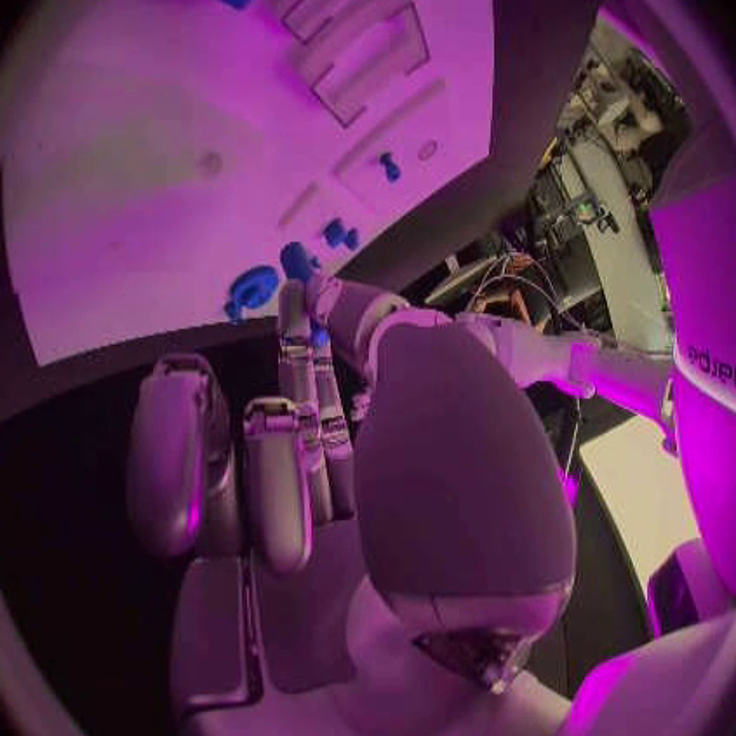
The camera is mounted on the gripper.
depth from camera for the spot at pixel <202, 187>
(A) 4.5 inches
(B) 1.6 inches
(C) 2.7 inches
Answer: A
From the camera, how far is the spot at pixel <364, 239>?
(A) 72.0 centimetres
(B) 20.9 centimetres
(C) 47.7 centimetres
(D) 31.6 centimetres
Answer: D
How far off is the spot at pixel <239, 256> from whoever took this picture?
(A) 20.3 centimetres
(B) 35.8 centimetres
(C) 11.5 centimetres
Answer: A
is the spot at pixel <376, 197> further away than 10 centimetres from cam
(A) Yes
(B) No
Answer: A
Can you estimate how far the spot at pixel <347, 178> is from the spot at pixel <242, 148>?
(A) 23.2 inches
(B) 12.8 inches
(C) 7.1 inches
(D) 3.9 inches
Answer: D
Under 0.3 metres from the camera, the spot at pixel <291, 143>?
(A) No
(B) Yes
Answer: B
